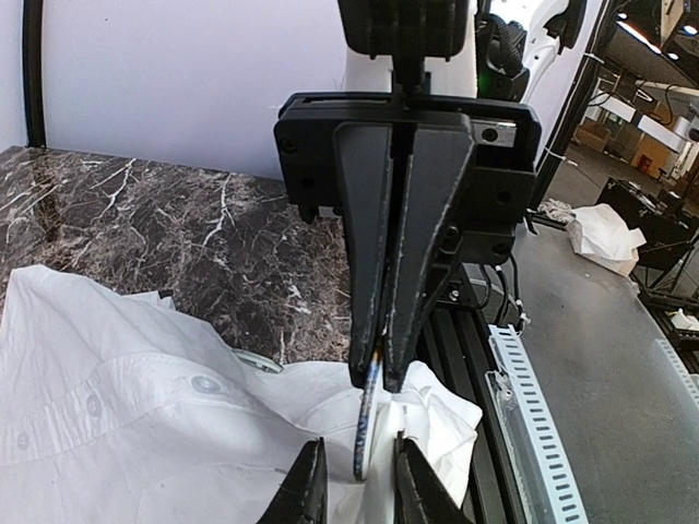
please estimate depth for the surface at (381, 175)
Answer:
11 centimeters
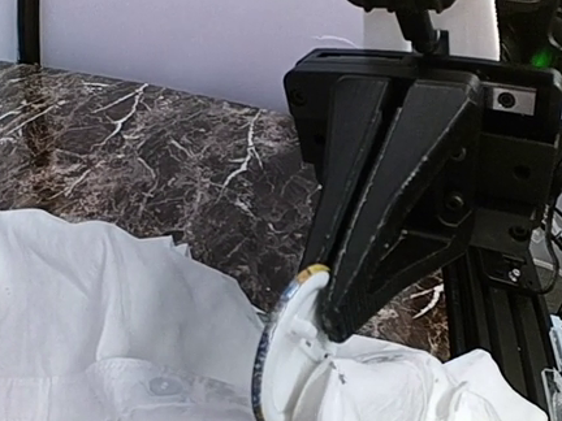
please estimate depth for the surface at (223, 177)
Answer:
45 centimeters
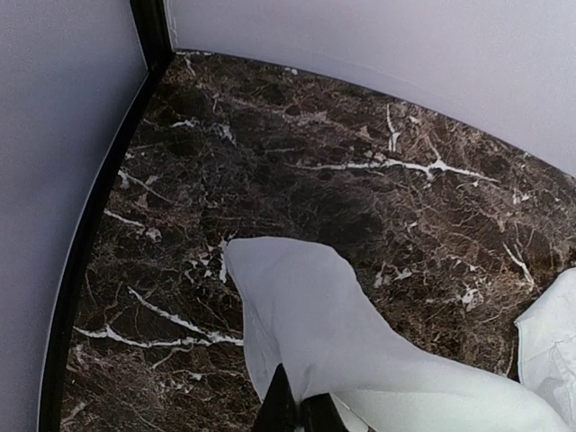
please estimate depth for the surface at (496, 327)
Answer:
28 centimeters
